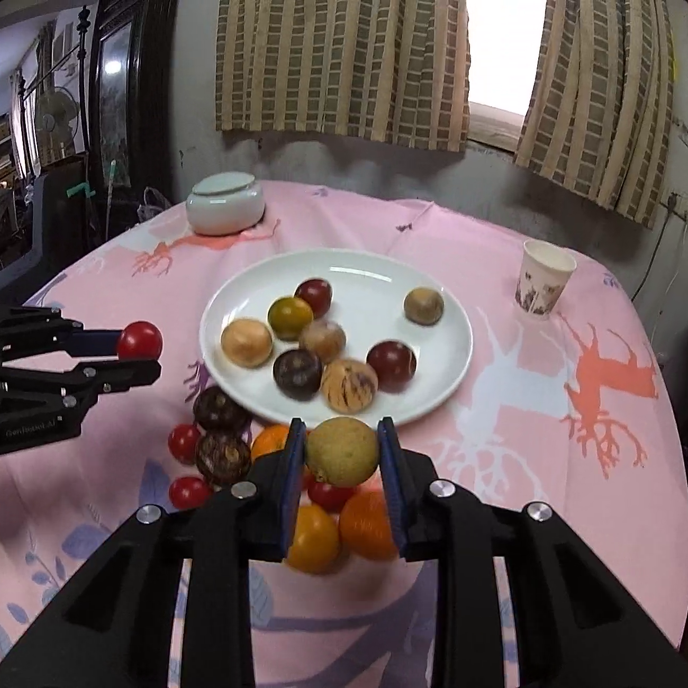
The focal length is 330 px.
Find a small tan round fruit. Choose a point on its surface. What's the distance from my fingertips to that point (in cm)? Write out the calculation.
Where the fingertips would meet: pixel (346, 435), depth: about 12.9 cm
Small tan round fruit: pixel (342, 451), depth: about 10.3 cm
Ahead = object depth - fingertip depth = 10.3 - 12.9 = -2.6 cm
Right of the fingertips: about -0.2 cm
Down from the fingertips: about -0.2 cm
Straight-line distance = sqrt(ahead^2 + right^2 + down^2) = sqrt((-2.6)^2 + (-0.2)^2 + (-0.2)^2) = 2.6 cm
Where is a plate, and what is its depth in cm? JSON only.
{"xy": [444, 387], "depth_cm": 24.9}
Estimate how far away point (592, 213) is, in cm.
73.3
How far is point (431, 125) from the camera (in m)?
0.729
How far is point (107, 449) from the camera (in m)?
0.213
